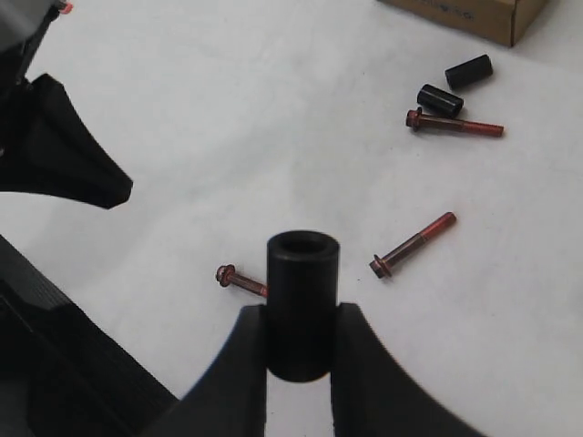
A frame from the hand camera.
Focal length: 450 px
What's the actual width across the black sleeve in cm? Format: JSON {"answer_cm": 1.7}
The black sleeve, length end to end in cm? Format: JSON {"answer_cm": 3.7}
